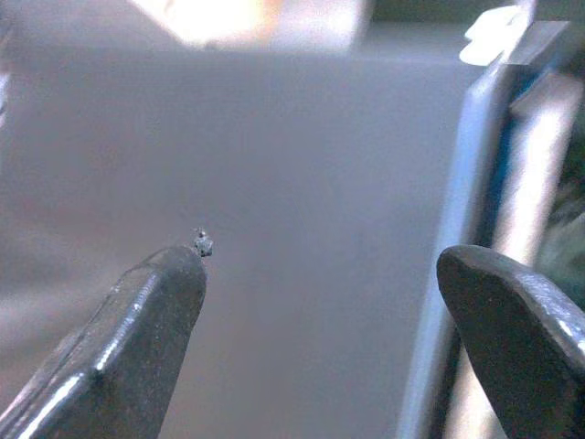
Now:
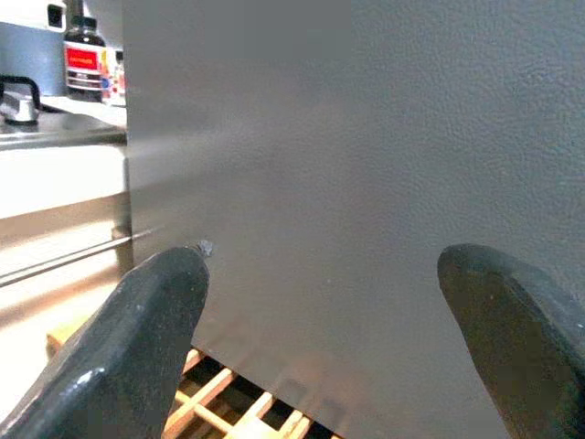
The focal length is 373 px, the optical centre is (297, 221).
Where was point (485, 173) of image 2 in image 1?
[237, 366]
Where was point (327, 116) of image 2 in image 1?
hidden
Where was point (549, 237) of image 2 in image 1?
[280, 415]
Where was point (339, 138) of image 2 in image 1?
hidden
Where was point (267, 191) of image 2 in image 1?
hidden
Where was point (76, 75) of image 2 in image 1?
out of view
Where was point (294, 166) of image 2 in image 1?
hidden
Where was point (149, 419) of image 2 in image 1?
on the gripper
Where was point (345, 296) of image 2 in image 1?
out of view
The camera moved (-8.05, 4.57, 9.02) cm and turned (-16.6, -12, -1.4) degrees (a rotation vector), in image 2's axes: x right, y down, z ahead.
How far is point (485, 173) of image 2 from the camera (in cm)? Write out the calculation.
Same point in image 1: (237, 366)
Lens distortion: small
Without the rotation = (237, 366) rotated by (16.6, 12, 1.4) degrees = (315, 250)
Parallax in x = 315 - 485 = -170 px
Pixels from centre = 315 - 297 = 18 px
Depth = (focal length × move right - pixels from centre × move ahead) / parallax = (373 × (-8.05) - 18 × 9.02) / (-170) = (-3002.65 - 162.36) / (-170) = -3165.01 / (-170) = 18.6 cm
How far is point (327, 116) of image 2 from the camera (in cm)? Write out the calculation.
Same point in image 1: hidden, so can't triangulate
Estimated depth ≈ 21.9 cm
